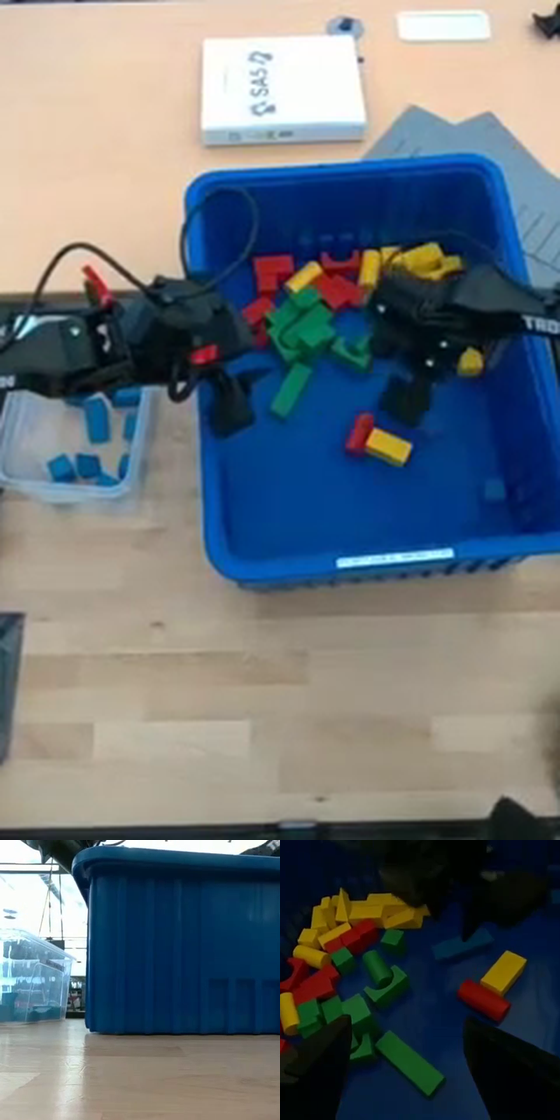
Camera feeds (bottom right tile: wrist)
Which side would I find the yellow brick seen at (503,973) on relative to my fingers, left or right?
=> That's right.
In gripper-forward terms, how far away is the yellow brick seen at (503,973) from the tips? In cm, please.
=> That'd be 21.7 centimeters.
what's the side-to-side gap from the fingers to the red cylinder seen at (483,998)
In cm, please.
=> Something like 11.2 centimeters to the right.
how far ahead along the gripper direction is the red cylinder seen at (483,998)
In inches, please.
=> Something like 7.8 inches.
